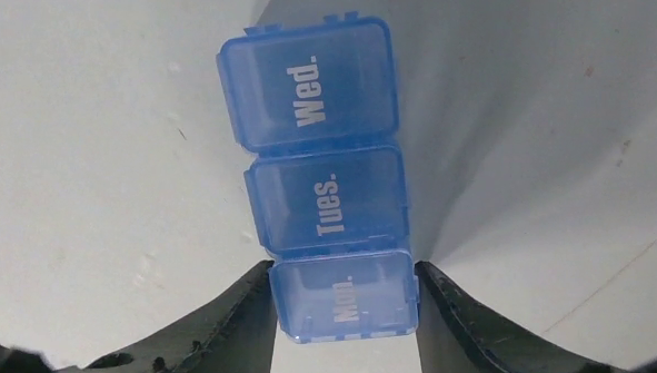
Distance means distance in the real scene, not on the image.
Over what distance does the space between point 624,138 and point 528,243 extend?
0.040 metres

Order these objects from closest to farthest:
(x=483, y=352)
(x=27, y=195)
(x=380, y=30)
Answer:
(x=483, y=352) < (x=380, y=30) < (x=27, y=195)

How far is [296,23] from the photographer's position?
12.9 centimetres

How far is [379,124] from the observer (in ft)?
0.376

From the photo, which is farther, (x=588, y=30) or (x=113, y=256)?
(x=113, y=256)

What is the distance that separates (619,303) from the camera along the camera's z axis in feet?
0.496

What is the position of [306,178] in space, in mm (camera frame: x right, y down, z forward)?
(-5, -2, 120)

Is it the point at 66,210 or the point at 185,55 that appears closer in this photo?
the point at 185,55

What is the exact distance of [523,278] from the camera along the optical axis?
150 millimetres

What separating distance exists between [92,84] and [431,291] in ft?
0.358

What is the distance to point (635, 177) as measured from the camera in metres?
0.136

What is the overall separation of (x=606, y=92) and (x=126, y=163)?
0.139 metres

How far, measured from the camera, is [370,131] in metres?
0.115

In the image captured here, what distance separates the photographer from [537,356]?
73 mm

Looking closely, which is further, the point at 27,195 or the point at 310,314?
the point at 27,195

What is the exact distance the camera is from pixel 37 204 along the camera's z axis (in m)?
0.154

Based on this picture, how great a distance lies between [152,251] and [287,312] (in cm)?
5.4

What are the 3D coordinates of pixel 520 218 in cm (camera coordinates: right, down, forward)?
(5.9, 1.0, 14.3)

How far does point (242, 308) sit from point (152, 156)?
64 millimetres

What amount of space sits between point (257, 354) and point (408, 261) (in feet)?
0.148

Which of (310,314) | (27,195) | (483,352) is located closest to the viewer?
(483,352)

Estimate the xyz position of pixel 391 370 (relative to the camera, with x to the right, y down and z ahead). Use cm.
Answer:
(2.3, 6.6, 16.8)

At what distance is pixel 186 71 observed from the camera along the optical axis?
13.5cm
